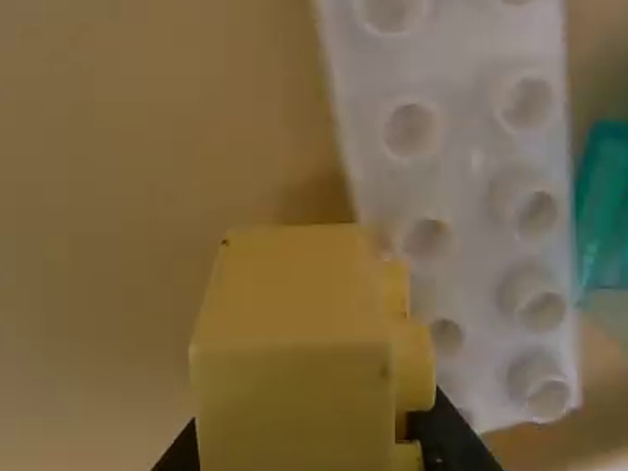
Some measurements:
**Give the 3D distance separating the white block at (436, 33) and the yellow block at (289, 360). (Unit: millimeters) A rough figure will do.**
47 millimetres

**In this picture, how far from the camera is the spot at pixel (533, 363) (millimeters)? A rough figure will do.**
105 millimetres

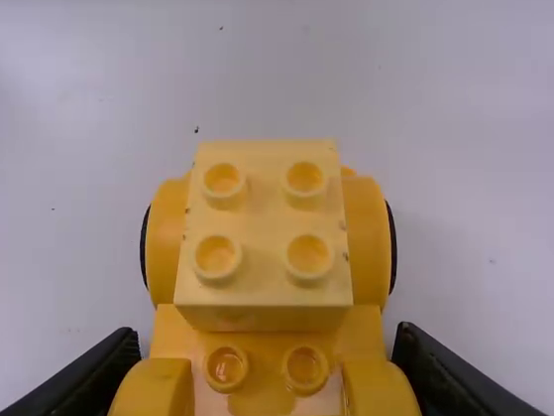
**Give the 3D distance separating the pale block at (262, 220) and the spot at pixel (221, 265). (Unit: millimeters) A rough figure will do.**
12 millimetres

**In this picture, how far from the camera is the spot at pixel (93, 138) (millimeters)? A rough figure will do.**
148 millimetres

